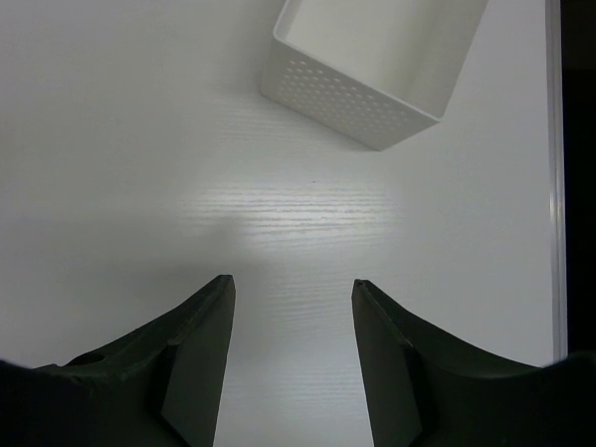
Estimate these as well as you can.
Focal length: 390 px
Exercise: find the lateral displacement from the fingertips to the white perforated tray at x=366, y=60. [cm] 6.5 right
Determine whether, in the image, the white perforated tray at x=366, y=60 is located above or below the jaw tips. above
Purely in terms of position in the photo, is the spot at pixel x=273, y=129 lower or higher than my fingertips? higher
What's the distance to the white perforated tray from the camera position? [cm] 34.1
